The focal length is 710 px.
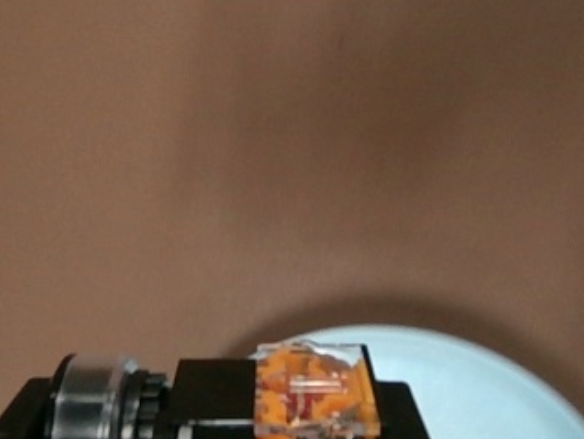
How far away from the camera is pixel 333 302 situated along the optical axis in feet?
0.91

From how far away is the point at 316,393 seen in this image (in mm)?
144

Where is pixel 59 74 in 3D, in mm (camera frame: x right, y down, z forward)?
(-93, -58, 277)

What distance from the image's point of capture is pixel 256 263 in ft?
0.92

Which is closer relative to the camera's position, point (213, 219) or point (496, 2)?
point (496, 2)

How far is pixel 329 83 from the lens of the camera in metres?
0.27

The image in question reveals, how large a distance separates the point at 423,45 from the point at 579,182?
75 millimetres

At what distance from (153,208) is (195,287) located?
35 mm

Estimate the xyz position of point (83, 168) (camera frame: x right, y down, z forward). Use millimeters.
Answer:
(-84, -21, 281)

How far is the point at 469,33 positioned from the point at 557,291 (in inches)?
3.91

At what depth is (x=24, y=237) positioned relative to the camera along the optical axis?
289 mm

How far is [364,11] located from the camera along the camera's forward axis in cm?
26.0

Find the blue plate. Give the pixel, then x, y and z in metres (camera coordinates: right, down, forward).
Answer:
[550,395], at (0.090, 0.061, 0.257)

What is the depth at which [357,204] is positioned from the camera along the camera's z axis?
0.27m

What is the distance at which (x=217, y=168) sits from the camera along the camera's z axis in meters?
0.28

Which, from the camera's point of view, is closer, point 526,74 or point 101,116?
point 526,74

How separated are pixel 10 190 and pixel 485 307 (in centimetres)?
19.3

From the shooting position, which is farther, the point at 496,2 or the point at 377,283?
the point at 377,283
